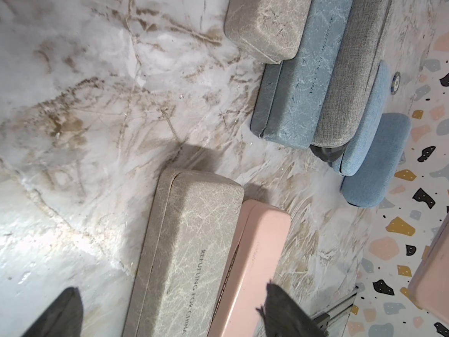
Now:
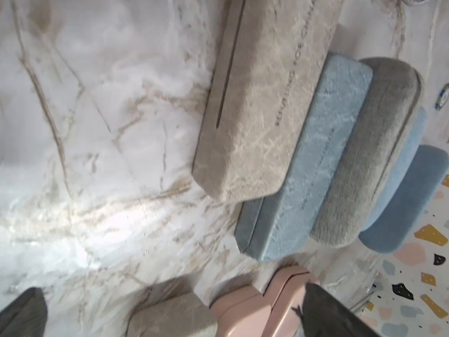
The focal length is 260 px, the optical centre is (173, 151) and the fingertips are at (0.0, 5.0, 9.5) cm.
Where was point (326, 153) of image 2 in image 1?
[327, 41]
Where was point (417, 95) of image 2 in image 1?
out of view
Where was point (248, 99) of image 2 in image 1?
out of view
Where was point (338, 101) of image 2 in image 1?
out of view
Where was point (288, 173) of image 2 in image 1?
[302, 42]
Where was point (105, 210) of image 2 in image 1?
[156, 20]
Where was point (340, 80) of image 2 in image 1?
out of view
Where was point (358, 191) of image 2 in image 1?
[355, 79]
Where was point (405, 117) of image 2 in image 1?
[384, 16]
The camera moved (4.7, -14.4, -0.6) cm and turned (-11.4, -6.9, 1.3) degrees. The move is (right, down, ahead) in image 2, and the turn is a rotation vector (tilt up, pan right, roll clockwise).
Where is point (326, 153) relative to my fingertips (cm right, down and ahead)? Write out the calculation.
Same point in image 1: (327, 41)
Lens distortion: small
With the camera's turn undone = (327, 41) rotated by (11.4, 6.9, -1.3) degrees = (392, -46)
Disparity in y = -46 − 153 = -199 px
Pixels from centre = -46 − 151 = -197 px
Depth = (focal length × move down − pixels from centre × move ahead) / disparity = (260 × (-14.4) − (-197) × (-0.6)) / (-199) = (-3744 − 118.2) / (-199) = -3862.2 / (-199) = 19.4 cm
Right of the camera = (x − centre x) × depth / focal length = (326 − 173) × 19.4 / 260 = 11.4 cm
Down from the camera = (y − centre y) × depth / focal length = (153 − 151) × 19.4 / 260 = 0.1 cm
From the fingertips = (right, down, depth) − fingertips = (11.4, 0.1, 19.4) − (0.0, 5.0, 9.5) = (11.4, -4.9, 9.9) cm
Between the fingers? no
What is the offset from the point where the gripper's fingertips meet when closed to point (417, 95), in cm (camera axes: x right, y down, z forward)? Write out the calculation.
Same point in image 1: out of view, so can't triangulate
Depth by eye ≈ 19.3 cm
Right of the camera ≈ 18.2 cm
Down from the camera ≈ -3.9 cm
From the fingertips = (right, down, depth) − fingertips = (18.2, -3.9, 19.3) − (0.0, 5.0, 9.5) = (18.2, -8.9, 9.8) cm
Between the fingers? no
